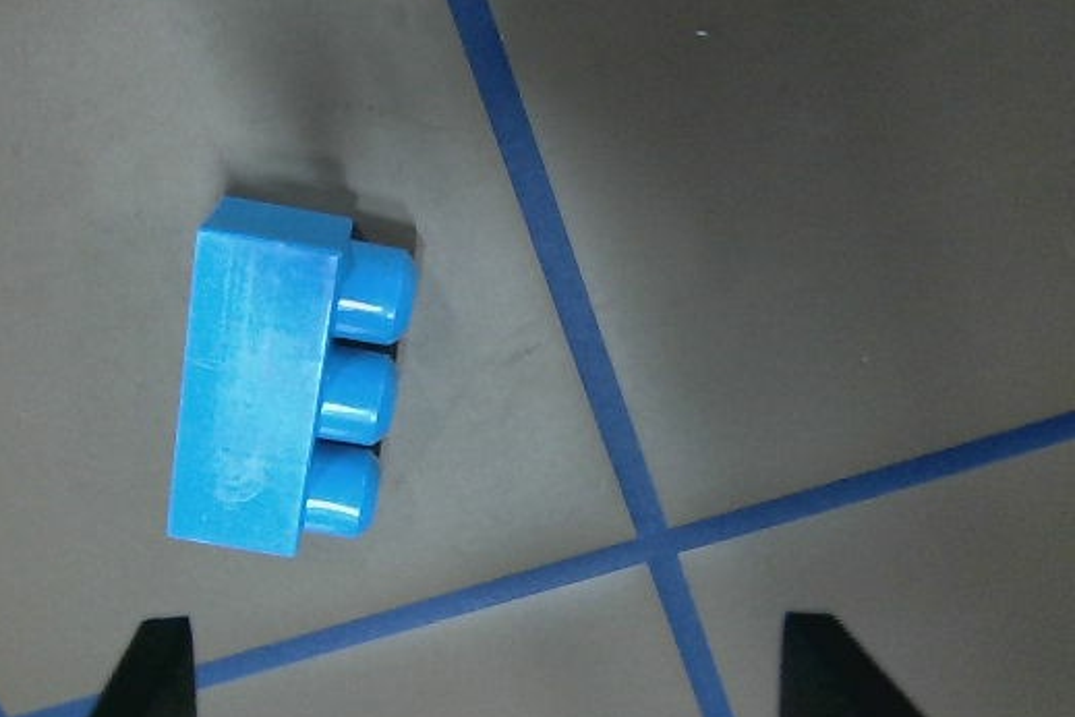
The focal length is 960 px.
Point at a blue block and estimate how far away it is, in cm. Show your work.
Position in the image: (284, 413)
Edges: (258, 549), (315, 212)
Span in pixels = √((315 - 258)² + (549 - 212)²) = 342 px
Real span ≈ 8.7 cm
Distance = focal length · real span / span in pixels = 960 · 8.7 / 342 = 24.4 cm
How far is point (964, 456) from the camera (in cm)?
26.7
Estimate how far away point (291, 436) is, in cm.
23.2
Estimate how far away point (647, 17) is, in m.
0.230
